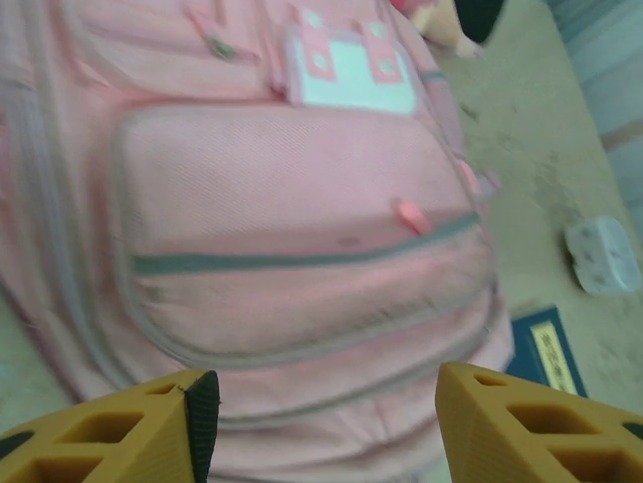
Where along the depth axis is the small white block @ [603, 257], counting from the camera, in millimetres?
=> About 444 millimetres.
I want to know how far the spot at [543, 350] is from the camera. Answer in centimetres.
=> 41.3 centimetres or so.
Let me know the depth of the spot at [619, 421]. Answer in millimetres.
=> Estimated at 63 millimetres.
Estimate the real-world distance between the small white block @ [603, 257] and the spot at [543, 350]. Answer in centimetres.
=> Looks like 13.4 centimetres.
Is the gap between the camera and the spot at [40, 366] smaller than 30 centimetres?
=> Yep.
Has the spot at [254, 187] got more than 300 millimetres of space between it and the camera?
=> Nope.
